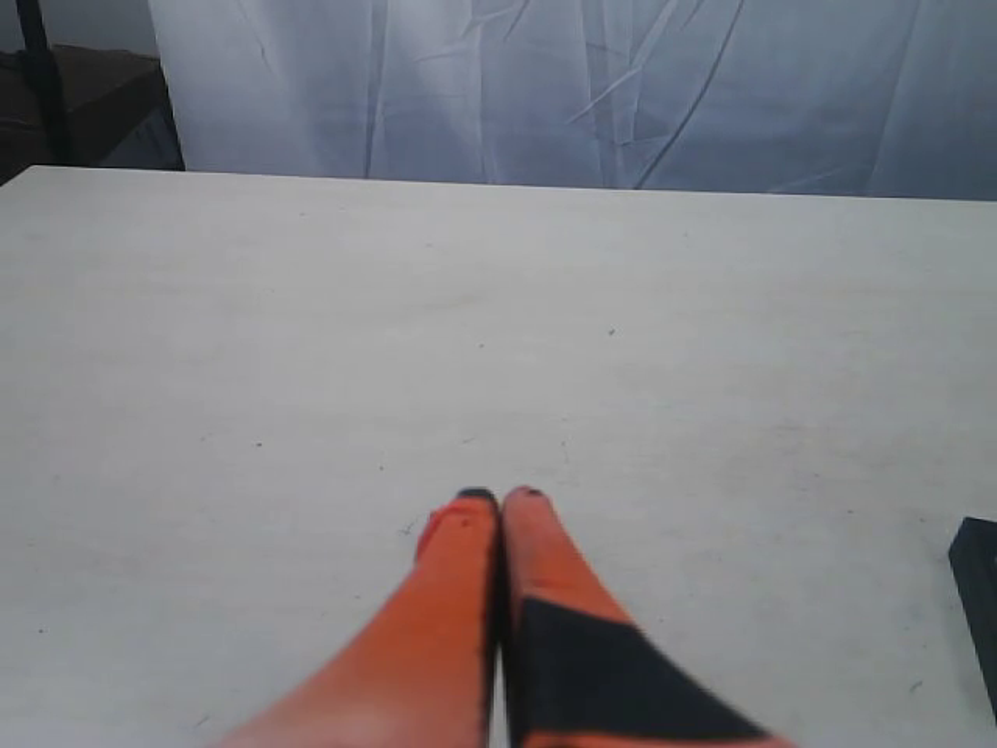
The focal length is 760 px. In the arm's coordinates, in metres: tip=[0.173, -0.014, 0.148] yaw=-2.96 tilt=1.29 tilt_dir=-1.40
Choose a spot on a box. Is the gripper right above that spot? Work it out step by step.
Box: at (979, 585)
Spot straight below the gripper: below the image
Offset right in the image ~ 0.200 m
Offset up in the image ~ 0.115 m
Image right, in the arm's axes = (cos(yaw), sin(yaw)) = (cos(-2.96), sin(-2.96)) = (-0.984, -0.181)
Image up, in the arm's axes = (-sin(yaw), cos(yaw)) = (0.181, -0.984)
Move = offset right * image right + offset up * image up = 0.200 * (-0.984, -0.181) + 0.115 * (0.181, -0.984) = (-0.176, -0.149) m
Goal = tip + move = (0.173, -0.014) + (-0.176, -0.149) = (-0.003, -0.163) m
Length of the move = sqrt((-0.176)**2 + (-0.149)**2) = 0.231 m
Lined up (within 0.02 m)? 0.231 >= 0.02, so no
